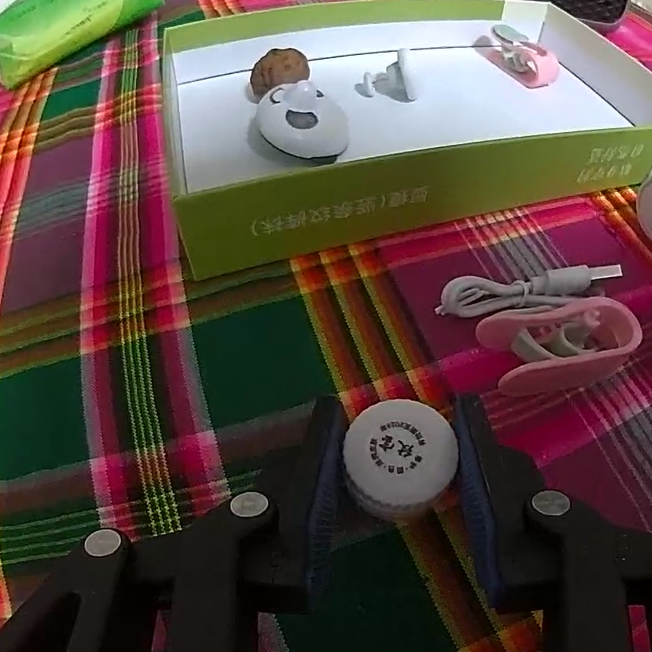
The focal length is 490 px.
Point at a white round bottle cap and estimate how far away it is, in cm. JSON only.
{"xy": [399, 454], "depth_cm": 10.7}
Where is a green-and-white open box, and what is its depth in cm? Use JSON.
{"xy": [317, 214], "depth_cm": 15.1}
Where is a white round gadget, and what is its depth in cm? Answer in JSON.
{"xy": [302, 130], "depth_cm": 18.0}
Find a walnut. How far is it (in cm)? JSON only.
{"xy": [280, 68], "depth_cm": 20.5}
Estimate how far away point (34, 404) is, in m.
0.118
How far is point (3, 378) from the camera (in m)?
0.121
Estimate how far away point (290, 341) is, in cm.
14.4
